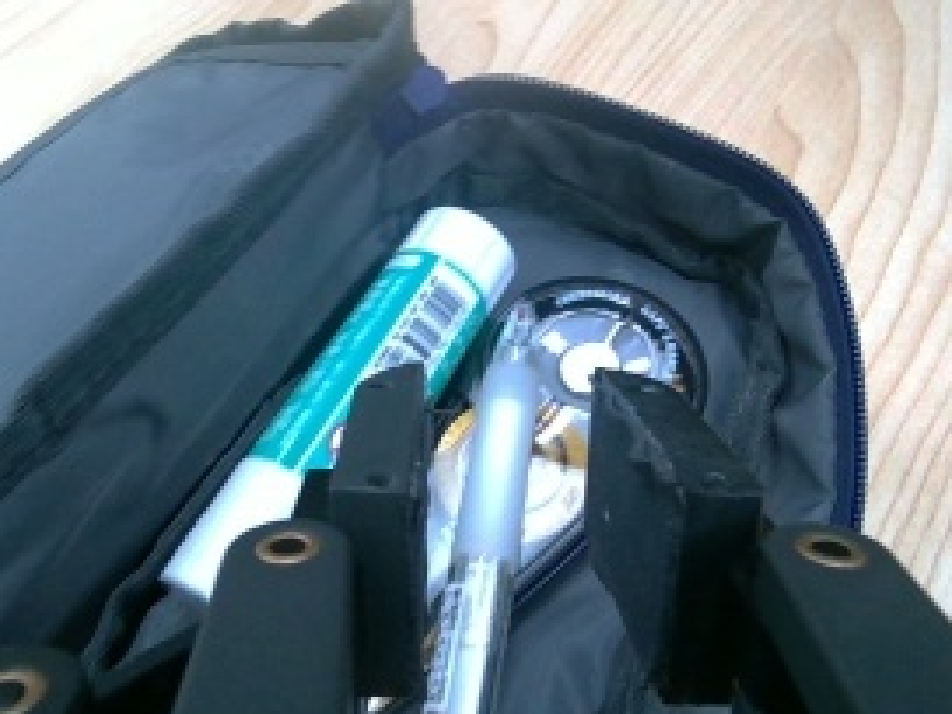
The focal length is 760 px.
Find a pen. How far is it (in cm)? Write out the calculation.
Location: (491, 498)
Endpoints: (457, 542), (519, 552)
Apparent size = √((519 - 457)² + (552 - 542)²) = 63 px
Actual size ≈ 1.1 cm
Distance = focal length × actual size / apparent size = 760 × 1.1 / 63 = 13.3 cm
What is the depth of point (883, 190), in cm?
21.8
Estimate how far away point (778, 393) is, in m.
0.16
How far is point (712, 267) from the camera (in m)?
0.18
